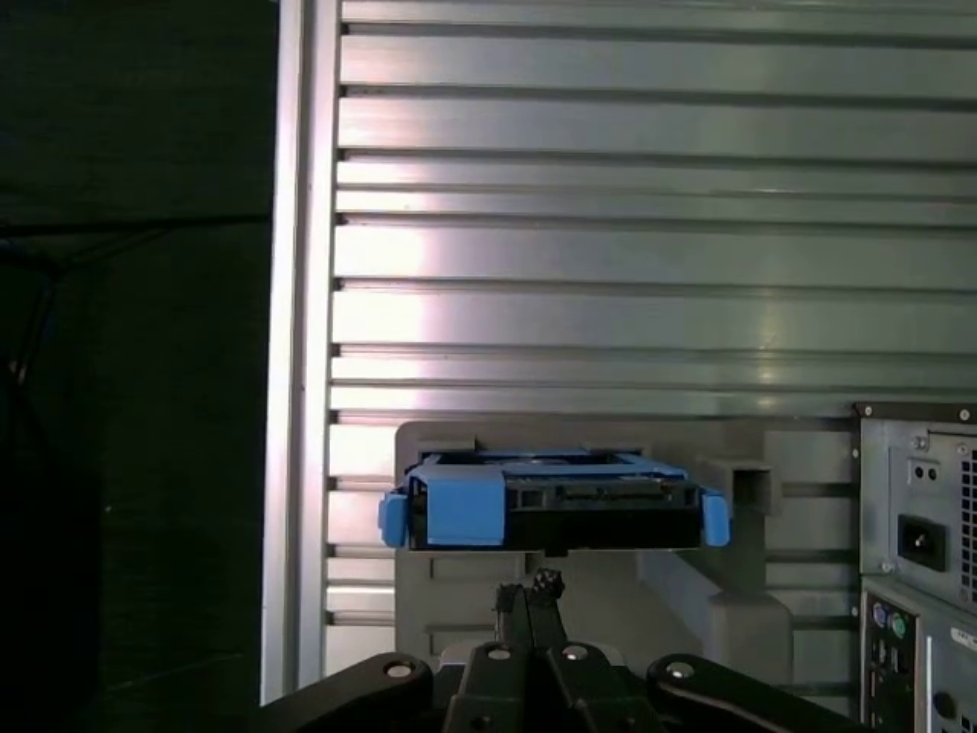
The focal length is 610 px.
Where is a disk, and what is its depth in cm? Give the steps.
Pixel: (596, 498)
Endpoints: (405, 501), (727, 504)
Size in the image = sqrt((727 - 405)^2 + (504 - 501)^2) = 322 px
Actual size ≈ 10.7 cm
Distance from the camera = focal length * actual size / size in the image = 610 * 10.7 / 322 = 20.3 cm
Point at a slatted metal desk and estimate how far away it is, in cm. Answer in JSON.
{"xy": [611, 229], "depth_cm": 36.6}
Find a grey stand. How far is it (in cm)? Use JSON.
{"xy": [718, 613], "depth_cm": 21.7}
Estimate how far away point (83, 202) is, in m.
1.186
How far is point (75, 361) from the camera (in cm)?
116.5
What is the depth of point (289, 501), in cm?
35.7
